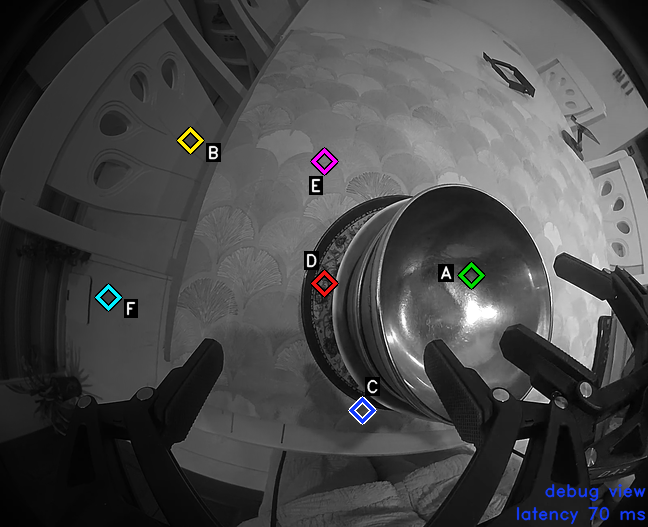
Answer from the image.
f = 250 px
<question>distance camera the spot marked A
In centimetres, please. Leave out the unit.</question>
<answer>14.7</answer>
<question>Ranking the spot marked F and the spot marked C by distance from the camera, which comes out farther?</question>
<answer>spot marked F</answer>
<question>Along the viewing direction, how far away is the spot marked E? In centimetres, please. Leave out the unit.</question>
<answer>21.9</answer>
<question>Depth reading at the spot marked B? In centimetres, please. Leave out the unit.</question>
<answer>29.2</answer>
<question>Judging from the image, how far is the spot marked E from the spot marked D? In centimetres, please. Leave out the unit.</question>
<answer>11.7</answer>
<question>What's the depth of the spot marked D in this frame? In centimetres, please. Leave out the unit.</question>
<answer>18.6</answer>
